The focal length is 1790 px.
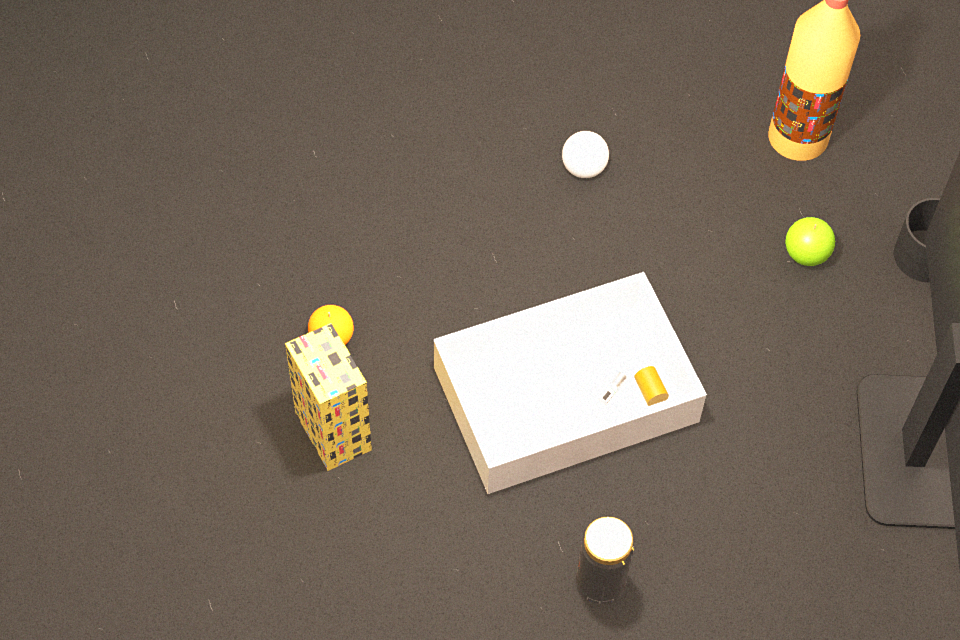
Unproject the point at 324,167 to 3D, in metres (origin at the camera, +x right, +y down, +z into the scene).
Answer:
(-0.223, -0.219, 2.573)

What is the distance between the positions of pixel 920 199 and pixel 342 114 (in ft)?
2.768

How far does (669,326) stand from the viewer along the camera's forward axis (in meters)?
2.357

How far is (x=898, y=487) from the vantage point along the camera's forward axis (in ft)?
7.588

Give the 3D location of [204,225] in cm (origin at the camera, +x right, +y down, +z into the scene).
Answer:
(-38.7, -13.3, 251.7)

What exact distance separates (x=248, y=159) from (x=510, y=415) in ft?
1.833

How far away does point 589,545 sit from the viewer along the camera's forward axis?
2.129m

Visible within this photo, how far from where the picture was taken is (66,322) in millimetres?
2431

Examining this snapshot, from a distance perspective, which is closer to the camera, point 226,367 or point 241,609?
point 241,609

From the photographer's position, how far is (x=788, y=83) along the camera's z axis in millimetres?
2484

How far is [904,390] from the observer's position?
2.387 m

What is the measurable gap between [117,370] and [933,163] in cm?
119.6

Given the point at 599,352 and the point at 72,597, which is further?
the point at 599,352

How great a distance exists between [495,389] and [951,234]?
0.621m

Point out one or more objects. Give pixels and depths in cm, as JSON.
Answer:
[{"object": "ball", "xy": [585, 154], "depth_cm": 251.8}, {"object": "battery", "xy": [612, 388], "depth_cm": 237.3}]

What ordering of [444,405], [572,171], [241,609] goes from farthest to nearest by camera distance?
[572,171] > [444,405] > [241,609]

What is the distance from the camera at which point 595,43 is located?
270.1cm

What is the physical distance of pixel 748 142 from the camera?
8.561 feet
